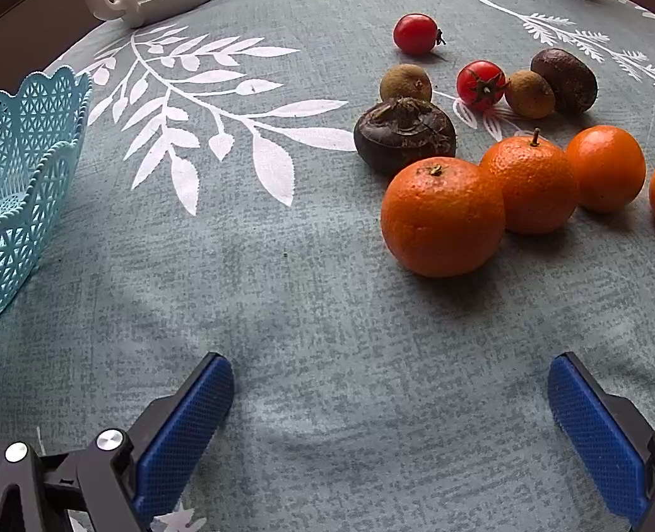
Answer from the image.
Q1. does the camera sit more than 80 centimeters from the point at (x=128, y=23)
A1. No.

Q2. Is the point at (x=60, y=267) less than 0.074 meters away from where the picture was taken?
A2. No.

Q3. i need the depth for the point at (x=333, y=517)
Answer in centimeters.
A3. Roughly 9.2 centimeters.

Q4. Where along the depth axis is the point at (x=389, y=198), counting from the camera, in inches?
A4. Roughly 4.5 inches.

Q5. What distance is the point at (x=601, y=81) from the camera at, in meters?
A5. Roughly 0.191 meters.

